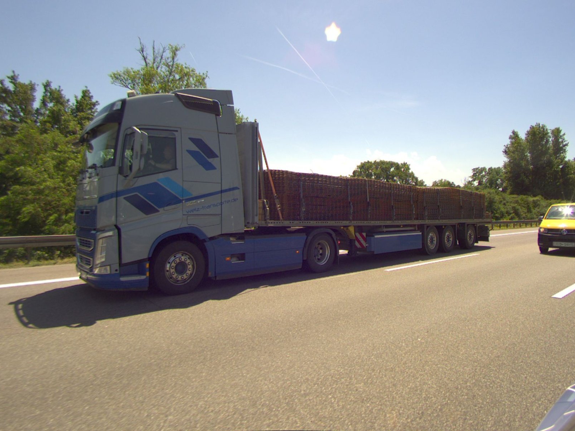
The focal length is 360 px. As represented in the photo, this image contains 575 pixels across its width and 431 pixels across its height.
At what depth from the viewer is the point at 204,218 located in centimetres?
687

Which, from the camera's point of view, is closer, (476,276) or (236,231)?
(236,231)

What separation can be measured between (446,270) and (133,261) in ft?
24.0

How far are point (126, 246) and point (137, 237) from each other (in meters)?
0.45

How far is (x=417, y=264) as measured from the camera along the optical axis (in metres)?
10.1

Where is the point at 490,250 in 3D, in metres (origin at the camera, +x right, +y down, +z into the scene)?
(7.83, 1.30, 13.71)

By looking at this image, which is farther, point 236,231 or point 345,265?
point 345,265

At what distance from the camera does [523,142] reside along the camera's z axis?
7595 centimetres

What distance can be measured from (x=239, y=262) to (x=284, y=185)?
251 cm

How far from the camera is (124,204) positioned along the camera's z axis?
6.74 m

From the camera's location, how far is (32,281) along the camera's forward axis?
8.06m

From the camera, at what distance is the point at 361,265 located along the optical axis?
32.4ft

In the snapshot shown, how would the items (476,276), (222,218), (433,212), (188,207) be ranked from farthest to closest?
(433,212) > (476,276) > (222,218) > (188,207)

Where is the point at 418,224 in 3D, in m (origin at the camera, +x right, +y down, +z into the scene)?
(4.56, 0.31, 12.37)

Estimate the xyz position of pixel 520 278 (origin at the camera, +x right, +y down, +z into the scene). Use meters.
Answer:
(5.17, 1.35, 7.87)

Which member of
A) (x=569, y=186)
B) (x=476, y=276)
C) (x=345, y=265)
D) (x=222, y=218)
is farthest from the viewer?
(x=569, y=186)

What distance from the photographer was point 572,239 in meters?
12.6

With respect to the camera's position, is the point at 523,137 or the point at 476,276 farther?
the point at 523,137

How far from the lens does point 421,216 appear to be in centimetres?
1233

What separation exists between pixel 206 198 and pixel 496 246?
13903 mm

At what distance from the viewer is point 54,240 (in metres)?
10.9

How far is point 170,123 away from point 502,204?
45.5m

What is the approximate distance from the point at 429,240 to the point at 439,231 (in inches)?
30.0
